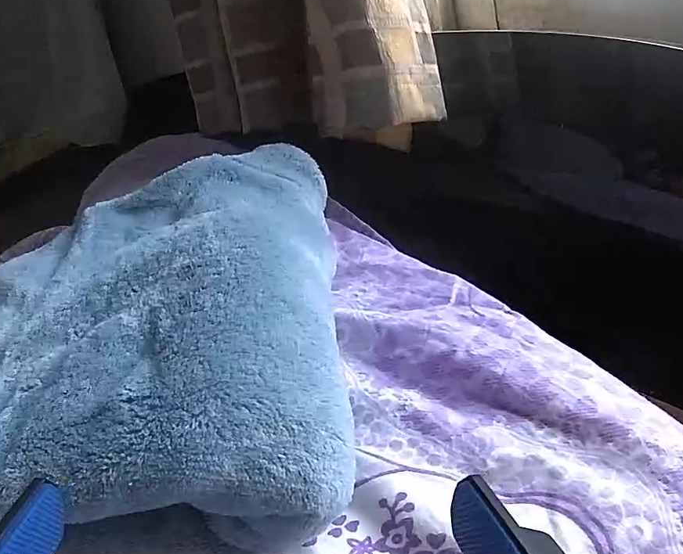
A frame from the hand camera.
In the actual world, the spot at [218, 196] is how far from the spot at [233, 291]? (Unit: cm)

8.4 cm.

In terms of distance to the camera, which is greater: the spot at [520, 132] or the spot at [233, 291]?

The spot at [520, 132].

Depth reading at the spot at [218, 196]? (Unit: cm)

24.2 cm.

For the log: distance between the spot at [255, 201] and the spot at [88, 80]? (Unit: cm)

57.1 cm.

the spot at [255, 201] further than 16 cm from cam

Yes.

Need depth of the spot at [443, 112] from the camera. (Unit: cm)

36.8 cm.

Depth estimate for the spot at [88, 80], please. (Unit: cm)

62.1 cm.

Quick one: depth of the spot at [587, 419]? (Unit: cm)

17.1 cm.

